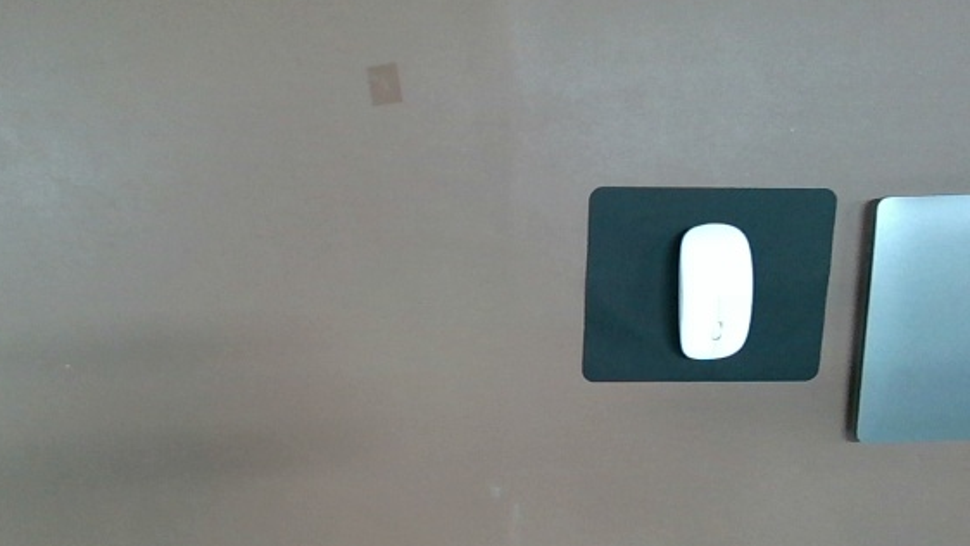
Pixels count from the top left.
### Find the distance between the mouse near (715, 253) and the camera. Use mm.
533 mm or so.

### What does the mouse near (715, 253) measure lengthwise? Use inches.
My estimate is 4.3 in.

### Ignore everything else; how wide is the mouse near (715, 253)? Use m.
My estimate is 0.060 m.

